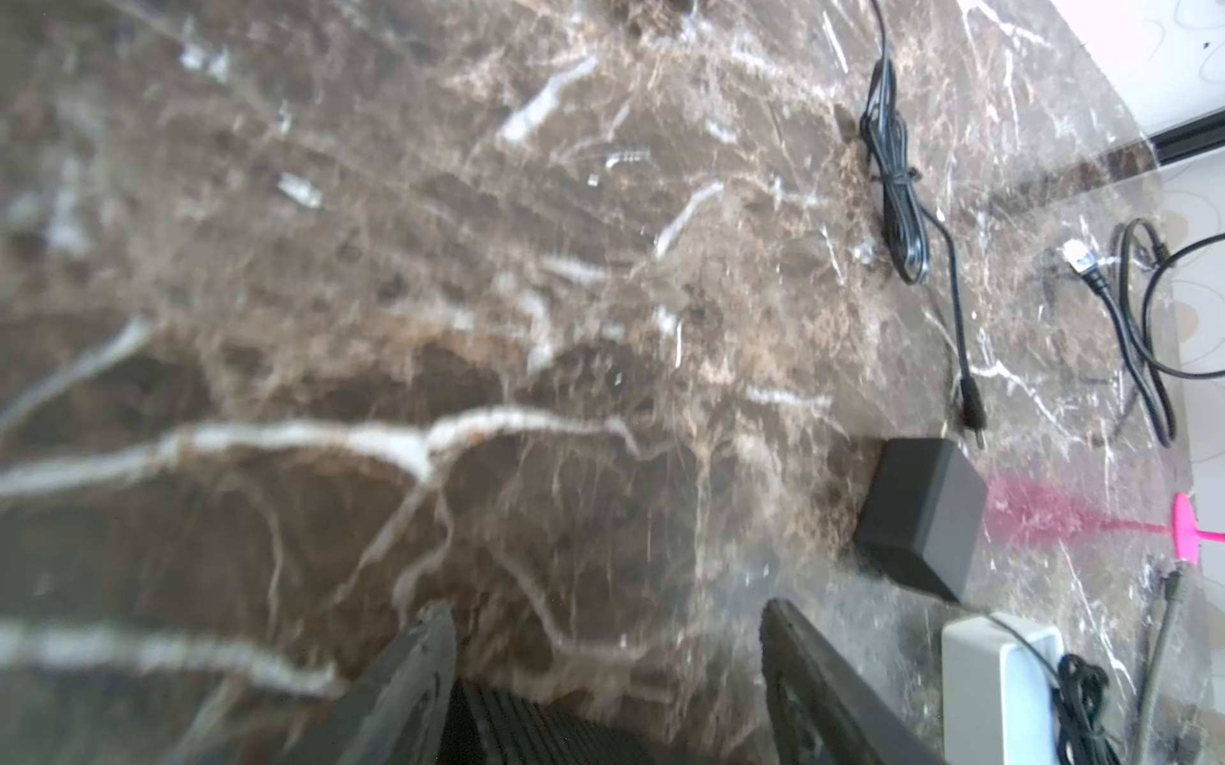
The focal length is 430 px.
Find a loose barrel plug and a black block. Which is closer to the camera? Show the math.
Loose barrel plug: pixel (972, 403), depth ≈ 22.4 cm
Black block: pixel (920, 517), depth ≈ 15.7 cm
Compare the depths: 15.7 < 22.4
Closer: black block
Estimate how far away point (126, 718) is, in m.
0.074
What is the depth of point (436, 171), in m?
0.106
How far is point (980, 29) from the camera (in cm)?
28.0
